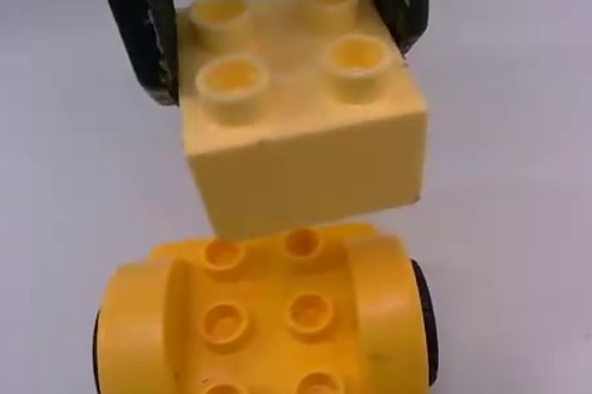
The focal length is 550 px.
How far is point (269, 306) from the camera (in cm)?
10.4
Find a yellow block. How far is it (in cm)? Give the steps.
Location: (304, 108)
Endpoints: (183, 125), (414, 83)
Apparent span = sqrt((414 - 183)**2 + (125 - 83)**2) = 235 px
Actual span ~ 3.2 cm
Distance = focal length * actual span / apparent span = 550 * 3.2 / 235 = 7.5 cm
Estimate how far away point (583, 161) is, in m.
0.16
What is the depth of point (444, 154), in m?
0.16
